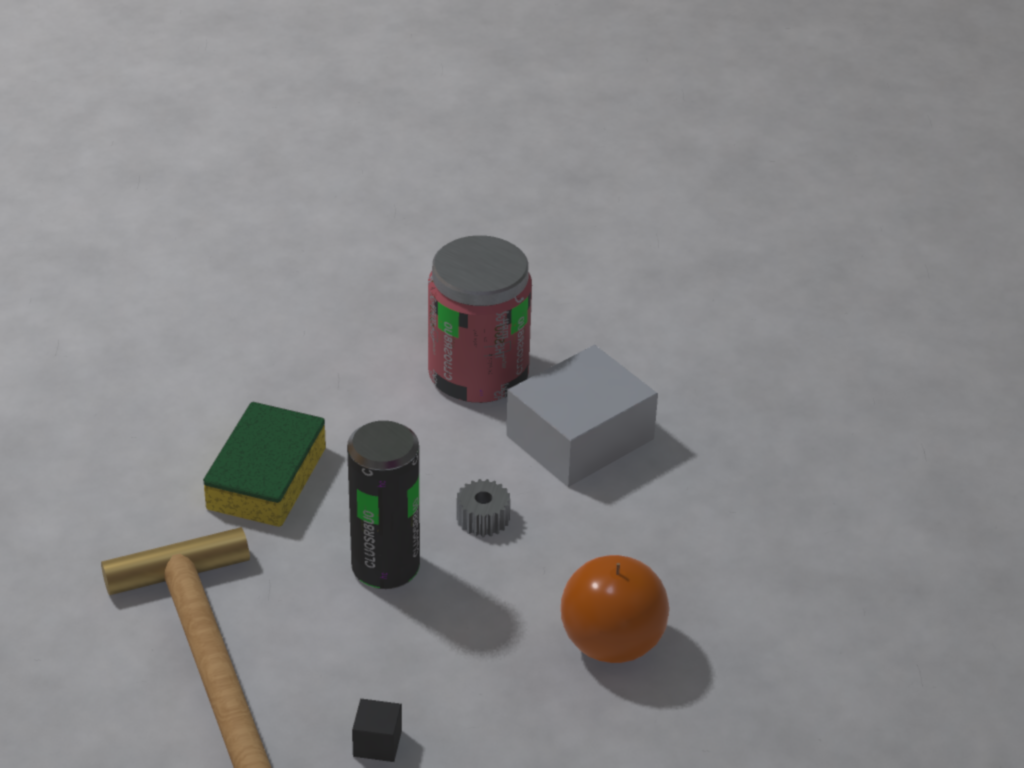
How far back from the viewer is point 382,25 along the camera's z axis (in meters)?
2.28

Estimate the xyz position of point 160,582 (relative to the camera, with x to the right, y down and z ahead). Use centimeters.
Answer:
(-26.9, 15.2, 165.9)

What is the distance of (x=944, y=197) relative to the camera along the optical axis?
2071 mm

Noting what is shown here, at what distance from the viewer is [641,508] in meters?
1.74

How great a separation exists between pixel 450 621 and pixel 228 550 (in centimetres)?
18.0

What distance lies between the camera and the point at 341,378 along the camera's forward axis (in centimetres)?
185.1

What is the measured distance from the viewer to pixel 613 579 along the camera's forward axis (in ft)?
5.17

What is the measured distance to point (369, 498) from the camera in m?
1.60

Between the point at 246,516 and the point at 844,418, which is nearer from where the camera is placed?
the point at 246,516

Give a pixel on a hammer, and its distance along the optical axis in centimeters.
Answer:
(199,626), 159.8 centimeters

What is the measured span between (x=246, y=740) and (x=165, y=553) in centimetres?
19.7

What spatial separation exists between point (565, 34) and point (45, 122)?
546 mm

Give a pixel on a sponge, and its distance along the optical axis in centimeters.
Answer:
(265,464), 172.0 centimeters

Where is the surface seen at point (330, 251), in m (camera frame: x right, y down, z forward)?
(-0.166, -0.121, 1.985)

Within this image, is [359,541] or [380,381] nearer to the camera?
[359,541]

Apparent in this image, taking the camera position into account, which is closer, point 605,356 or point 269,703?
point 269,703

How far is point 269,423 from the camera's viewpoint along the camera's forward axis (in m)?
1.76

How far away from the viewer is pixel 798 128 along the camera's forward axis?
215.4 cm

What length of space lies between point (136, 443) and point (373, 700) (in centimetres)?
36.6
